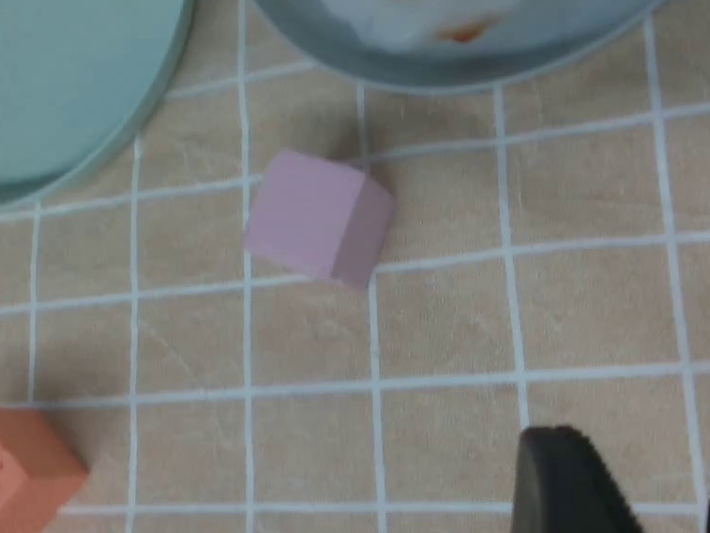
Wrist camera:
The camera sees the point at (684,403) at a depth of 25.6cm.
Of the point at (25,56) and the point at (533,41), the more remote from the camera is the point at (25,56).
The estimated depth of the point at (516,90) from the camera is 29.3cm.
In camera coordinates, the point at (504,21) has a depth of 29.3cm.
